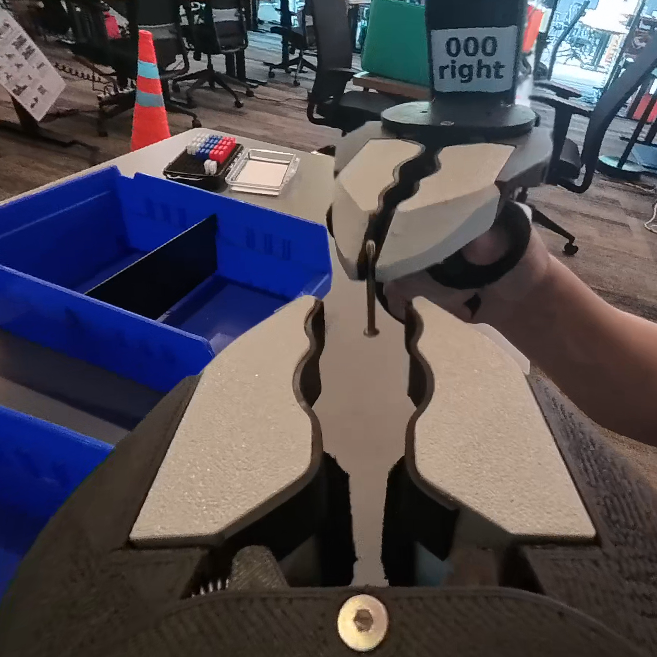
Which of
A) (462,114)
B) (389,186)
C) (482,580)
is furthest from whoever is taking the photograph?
(462,114)

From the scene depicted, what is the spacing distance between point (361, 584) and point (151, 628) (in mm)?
285

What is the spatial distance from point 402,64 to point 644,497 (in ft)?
6.941

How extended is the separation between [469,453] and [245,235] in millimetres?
466

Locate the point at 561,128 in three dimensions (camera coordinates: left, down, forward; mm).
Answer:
(-990, -840, 1687)

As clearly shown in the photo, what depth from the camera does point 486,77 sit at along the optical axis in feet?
0.666

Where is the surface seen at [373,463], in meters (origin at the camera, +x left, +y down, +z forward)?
(-0.041, 0.115, 0.355)

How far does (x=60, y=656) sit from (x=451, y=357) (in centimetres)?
8.2

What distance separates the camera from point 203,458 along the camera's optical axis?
77 millimetres

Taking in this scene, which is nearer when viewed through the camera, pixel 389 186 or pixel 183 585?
pixel 183 585

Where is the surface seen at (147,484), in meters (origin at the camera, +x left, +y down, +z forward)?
(0.029, 0.026, 0.073)

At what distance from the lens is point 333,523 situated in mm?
311

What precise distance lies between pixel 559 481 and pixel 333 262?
0.542m

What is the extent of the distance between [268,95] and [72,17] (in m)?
1.778

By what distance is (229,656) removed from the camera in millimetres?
47

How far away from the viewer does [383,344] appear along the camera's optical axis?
0.472 meters

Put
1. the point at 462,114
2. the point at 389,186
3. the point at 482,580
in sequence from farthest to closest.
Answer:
the point at 462,114 → the point at 389,186 → the point at 482,580

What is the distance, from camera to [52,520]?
69 mm

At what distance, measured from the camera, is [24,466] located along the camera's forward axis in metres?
0.278

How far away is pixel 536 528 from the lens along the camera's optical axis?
6.0cm

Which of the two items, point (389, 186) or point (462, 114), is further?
point (462, 114)

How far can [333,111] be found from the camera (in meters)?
2.279
